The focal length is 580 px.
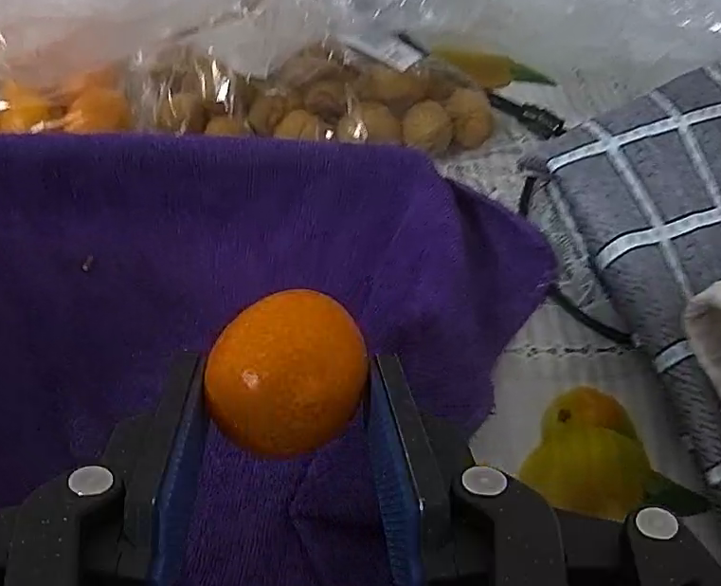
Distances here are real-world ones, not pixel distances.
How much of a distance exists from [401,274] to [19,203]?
0.154 m

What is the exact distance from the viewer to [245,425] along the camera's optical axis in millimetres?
105

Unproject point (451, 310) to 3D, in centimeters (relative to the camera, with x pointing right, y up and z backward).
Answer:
(2.7, -0.5, -17.2)

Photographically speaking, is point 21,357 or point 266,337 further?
point 21,357

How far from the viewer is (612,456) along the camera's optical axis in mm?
185

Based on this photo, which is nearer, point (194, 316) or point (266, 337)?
point (266, 337)

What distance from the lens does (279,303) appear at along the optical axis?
0.115 metres

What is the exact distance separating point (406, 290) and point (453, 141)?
9.8 centimetres

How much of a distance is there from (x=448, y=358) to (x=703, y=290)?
0.104 m

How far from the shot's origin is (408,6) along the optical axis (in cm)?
17.9

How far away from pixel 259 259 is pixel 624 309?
134 millimetres

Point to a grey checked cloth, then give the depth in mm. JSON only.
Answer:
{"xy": [655, 242], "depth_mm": 193}

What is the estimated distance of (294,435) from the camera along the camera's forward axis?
0.105 m

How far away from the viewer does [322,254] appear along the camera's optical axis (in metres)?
0.208

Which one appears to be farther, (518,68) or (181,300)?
(518,68)

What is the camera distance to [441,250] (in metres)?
0.184

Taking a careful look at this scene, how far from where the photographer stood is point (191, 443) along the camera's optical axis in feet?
0.308

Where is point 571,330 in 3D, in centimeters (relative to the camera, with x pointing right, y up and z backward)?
(8.1, -1.6, -21.4)

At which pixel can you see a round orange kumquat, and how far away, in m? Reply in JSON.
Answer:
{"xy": [285, 372], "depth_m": 0.105}
